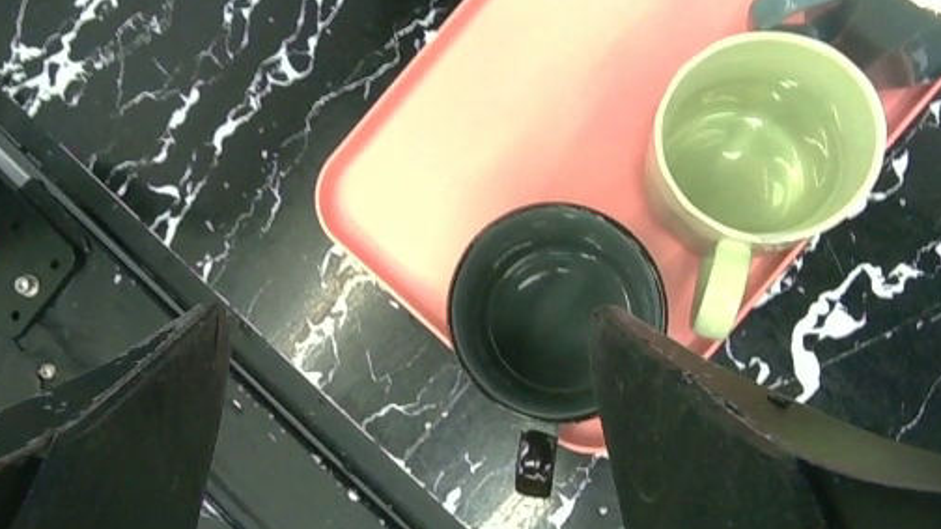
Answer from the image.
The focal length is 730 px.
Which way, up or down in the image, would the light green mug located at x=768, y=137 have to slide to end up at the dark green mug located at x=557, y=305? down
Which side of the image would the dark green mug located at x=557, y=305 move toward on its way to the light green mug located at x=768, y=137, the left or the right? right
